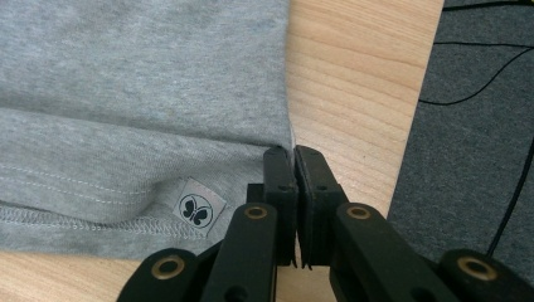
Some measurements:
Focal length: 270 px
How much jaw opening does the small round logo require? Use centimetres. Format: JSON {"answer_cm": 1.3}
Next, the distance between the small round logo near (195, 206) and the cloth near (144, 103). Use centimetres. Format: JSON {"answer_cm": 5.5}
